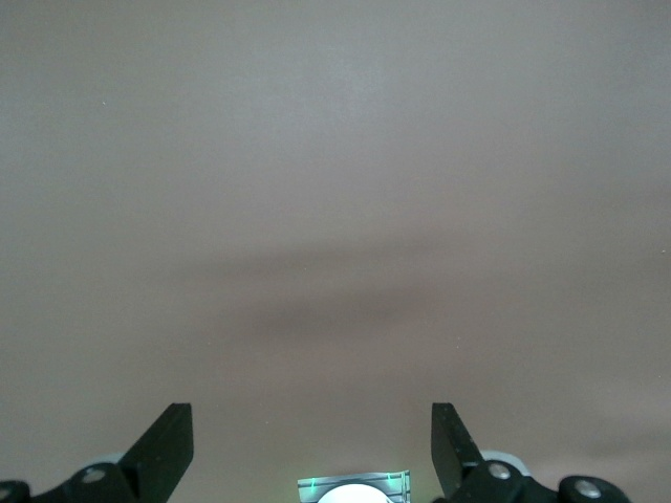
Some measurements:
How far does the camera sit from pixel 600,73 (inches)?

22.0 inches

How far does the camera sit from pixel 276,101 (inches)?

21.8 inches

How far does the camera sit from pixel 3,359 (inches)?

24.7 inches

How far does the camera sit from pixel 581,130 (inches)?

22.7 inches

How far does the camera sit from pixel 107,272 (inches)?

23.7 inches

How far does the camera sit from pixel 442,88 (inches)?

21.9 inches

